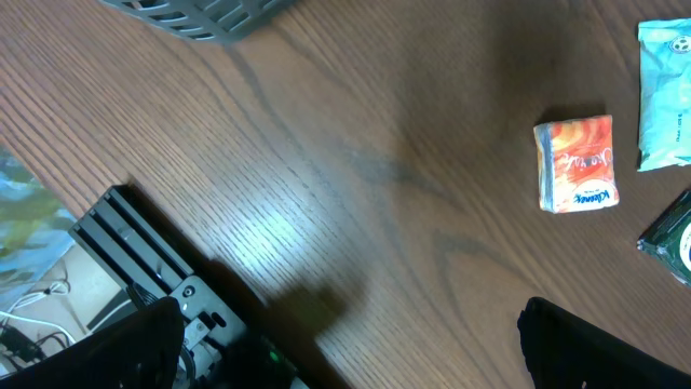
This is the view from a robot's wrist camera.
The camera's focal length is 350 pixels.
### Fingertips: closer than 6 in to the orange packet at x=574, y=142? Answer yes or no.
no

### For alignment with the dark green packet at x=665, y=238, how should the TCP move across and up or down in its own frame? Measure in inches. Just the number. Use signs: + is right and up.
(+10.3, -3.4)

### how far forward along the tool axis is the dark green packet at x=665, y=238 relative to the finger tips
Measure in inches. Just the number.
6.8

